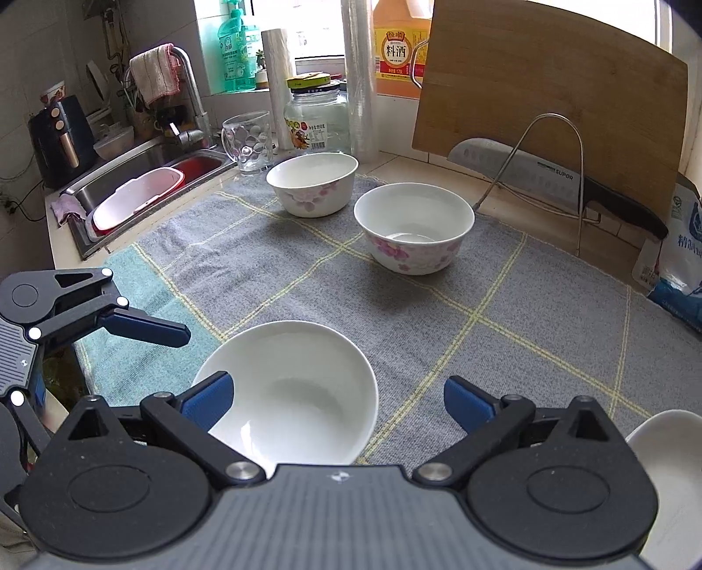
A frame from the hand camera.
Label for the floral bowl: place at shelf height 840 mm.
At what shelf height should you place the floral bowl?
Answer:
The floral bowl should go at a shelf height of 840 mm.
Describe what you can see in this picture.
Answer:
A kitchen counter covered with a grey checked cloth holds several white bowls, with a sink to the left, a knife and wooden board at the back, and black gripper jaws in the foreground.
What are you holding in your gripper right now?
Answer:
Nothing, the jaws look open and empty.
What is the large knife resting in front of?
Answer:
The large knife is in front of the wooden cutting board.
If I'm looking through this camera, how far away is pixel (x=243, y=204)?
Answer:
about 43.1 cm
